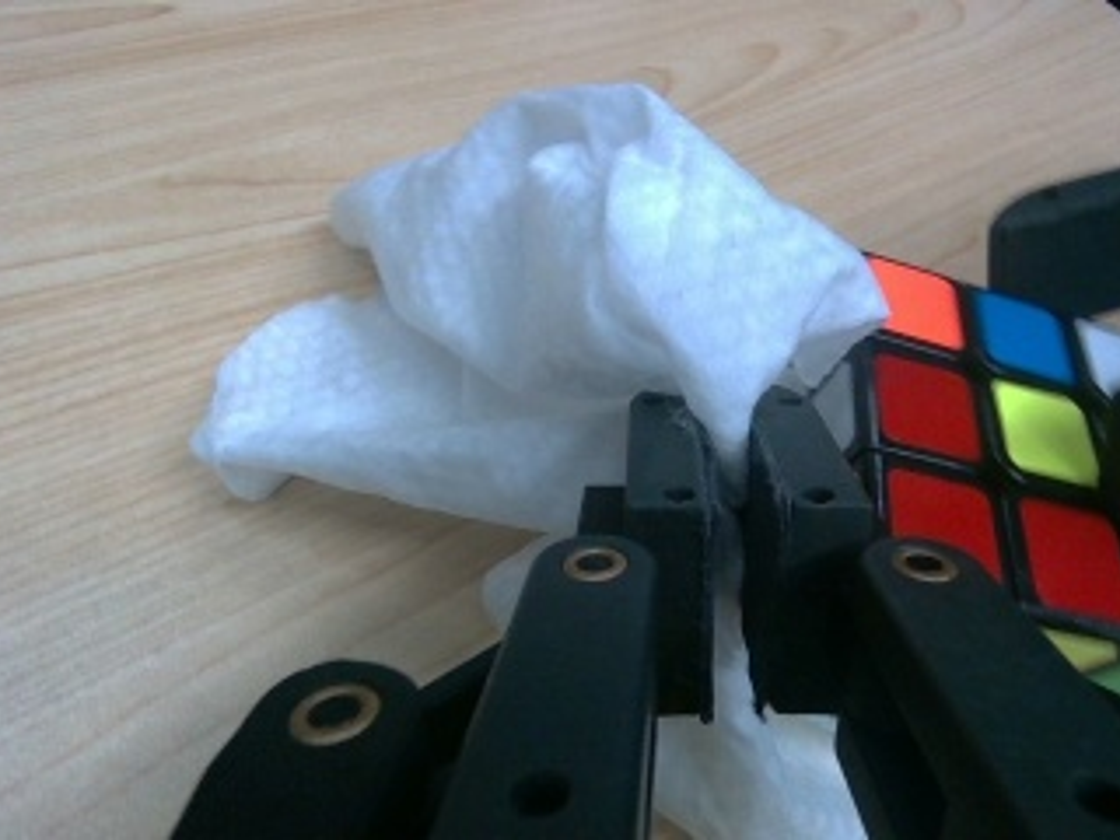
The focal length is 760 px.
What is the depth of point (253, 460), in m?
0.110
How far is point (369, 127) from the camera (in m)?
0.183
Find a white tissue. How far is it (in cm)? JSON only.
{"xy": [603, 271], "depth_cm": 8.8}
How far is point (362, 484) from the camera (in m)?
0.109
